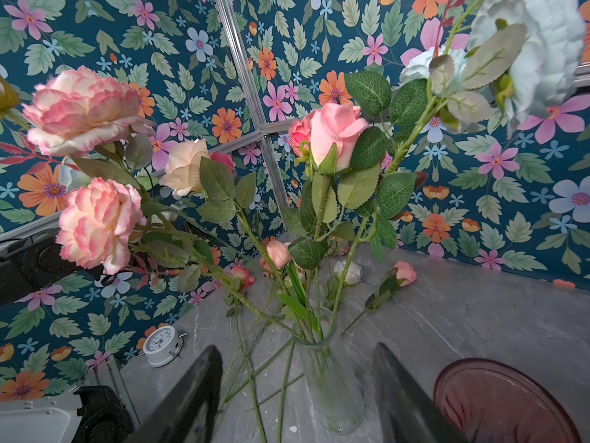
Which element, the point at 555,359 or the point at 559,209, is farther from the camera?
the point at 559,209

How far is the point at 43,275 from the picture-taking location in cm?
33.0

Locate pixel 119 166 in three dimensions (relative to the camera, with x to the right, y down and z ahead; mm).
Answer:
(-135, -40, 186)

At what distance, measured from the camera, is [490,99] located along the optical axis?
0.570 ft

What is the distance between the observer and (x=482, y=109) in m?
0.17

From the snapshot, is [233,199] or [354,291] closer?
[233,199]

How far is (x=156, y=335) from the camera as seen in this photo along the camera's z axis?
2.204ft

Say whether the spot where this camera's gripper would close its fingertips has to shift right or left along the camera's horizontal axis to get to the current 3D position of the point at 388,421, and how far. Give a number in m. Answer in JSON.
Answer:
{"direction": "right", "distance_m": 0.032}

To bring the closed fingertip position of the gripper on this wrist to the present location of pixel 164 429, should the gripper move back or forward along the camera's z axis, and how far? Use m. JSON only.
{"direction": "back", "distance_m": 0.030}

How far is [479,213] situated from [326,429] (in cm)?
53.4

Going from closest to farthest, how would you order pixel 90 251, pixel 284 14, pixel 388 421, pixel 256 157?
pixel 388 421 < pixel 90 251 < pixel 284 14 < pixel 256 157

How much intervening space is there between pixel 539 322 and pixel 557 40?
0.55 meters

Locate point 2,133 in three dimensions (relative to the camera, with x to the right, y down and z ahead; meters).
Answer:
(-0.619, -0.172, 0.504)

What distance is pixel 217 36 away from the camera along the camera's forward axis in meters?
0.80

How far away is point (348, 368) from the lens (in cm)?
40.2

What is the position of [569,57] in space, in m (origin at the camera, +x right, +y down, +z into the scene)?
(0.147, -0.082, 0.134)

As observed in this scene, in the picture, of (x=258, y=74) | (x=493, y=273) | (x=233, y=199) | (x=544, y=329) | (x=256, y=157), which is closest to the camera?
(x=233, y=199)

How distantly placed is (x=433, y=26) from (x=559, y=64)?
0.46 m

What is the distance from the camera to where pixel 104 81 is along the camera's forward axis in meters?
0.16

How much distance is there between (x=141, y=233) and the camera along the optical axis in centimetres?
20.7

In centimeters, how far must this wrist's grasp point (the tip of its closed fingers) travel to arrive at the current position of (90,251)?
16.5

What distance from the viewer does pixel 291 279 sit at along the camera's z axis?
379 millimetres

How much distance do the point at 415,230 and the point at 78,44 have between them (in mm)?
964

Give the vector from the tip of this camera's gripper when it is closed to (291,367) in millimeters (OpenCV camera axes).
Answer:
(-6, 245, 444)

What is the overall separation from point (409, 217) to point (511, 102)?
0.59 metres

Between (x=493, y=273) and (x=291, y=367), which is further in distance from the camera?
(x=493, y=273)

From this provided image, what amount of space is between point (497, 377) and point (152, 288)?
2.730 feet
